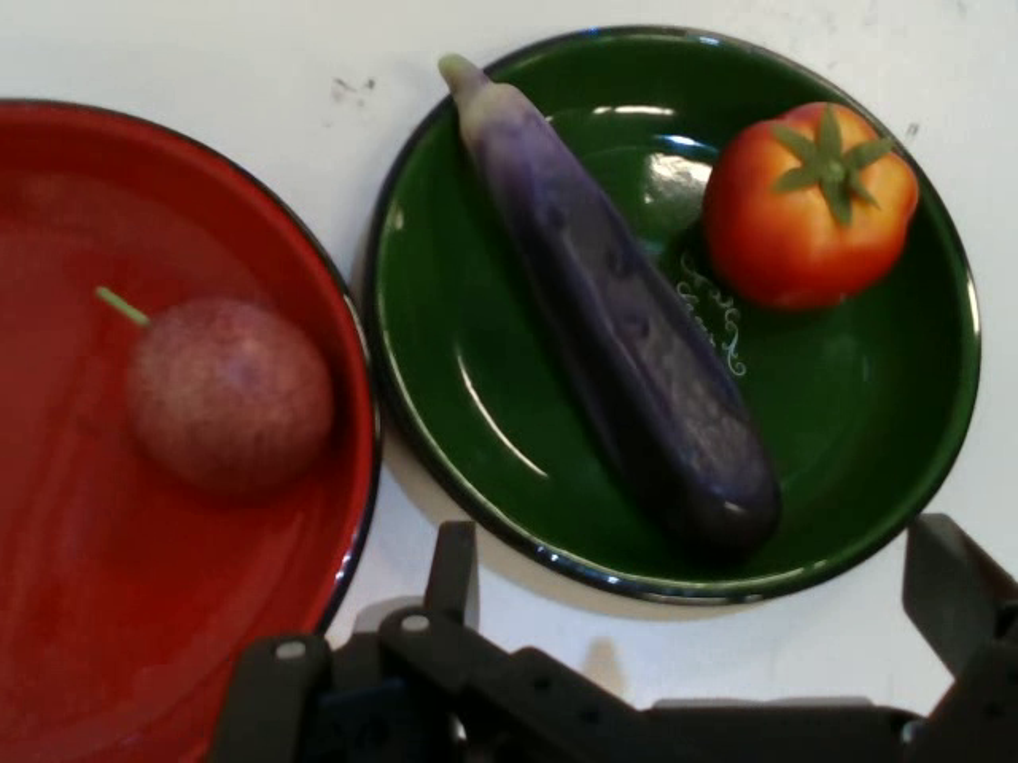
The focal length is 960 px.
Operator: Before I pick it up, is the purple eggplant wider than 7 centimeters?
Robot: nope
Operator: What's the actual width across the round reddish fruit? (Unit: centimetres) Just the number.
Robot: 6.2
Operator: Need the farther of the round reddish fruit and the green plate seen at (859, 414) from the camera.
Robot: green plate
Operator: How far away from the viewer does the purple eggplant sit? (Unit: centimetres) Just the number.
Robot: 33.0
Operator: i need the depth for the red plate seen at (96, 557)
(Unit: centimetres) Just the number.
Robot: 31.9
